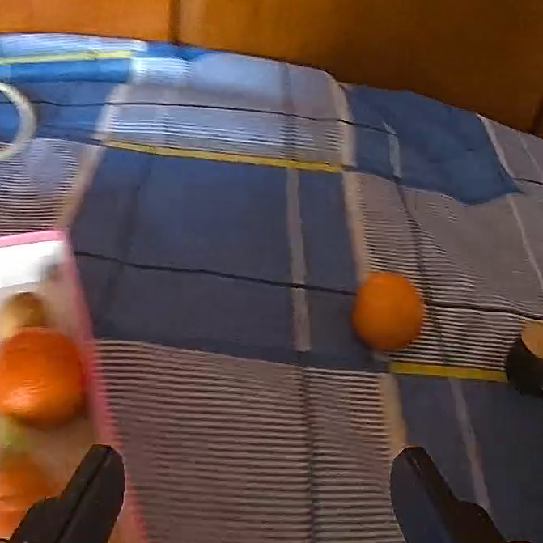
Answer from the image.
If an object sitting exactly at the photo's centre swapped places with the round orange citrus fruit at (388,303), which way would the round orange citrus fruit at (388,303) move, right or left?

left

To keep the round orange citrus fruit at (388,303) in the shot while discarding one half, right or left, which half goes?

left

